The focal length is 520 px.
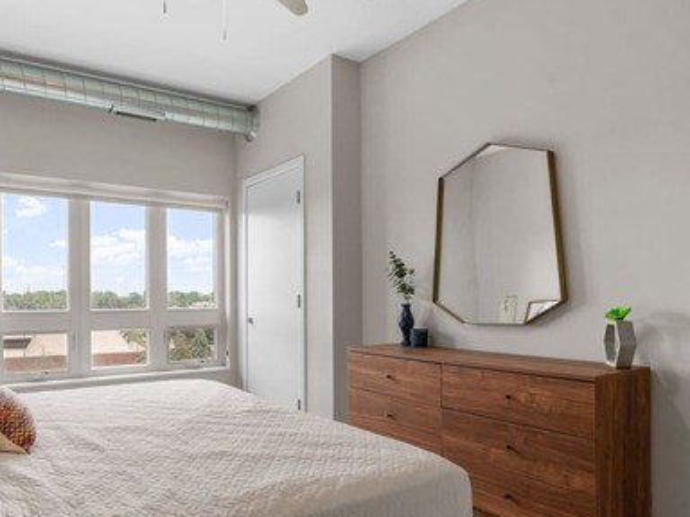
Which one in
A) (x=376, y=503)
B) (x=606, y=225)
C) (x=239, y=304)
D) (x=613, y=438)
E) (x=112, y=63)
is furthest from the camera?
(x=239, y=304)

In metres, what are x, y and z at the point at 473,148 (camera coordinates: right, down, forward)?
(0.71, -0.62, 3.06)

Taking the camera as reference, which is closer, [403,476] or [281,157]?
[403,476]

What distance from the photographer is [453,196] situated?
10.2 feet

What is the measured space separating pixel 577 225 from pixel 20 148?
3637 mm

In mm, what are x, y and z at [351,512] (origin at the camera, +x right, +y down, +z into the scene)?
(11, 631, 1275)

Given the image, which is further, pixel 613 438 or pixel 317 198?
pixel 317 198

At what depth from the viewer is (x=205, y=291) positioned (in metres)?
4.61

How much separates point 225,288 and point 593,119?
320 centimetres

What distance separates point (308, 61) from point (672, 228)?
8.30ft

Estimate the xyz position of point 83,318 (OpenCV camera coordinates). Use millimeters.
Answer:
(-2075, 477, 3942)

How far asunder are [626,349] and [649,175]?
0.74m

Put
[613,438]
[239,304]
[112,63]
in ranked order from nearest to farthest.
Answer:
[613,438] → [112,63] → [239,304]

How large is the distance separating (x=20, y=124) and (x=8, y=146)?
0.60ft

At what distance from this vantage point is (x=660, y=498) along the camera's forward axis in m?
2.23

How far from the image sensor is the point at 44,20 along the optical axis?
3.02 metres

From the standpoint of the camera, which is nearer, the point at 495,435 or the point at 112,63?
the point at 495,435

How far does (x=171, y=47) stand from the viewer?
344 cm

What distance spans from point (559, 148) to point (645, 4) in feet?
2.12

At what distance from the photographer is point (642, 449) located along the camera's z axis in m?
2.22

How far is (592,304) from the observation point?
2490mm

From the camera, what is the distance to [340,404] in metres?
3.58

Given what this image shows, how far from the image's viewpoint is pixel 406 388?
270 cm
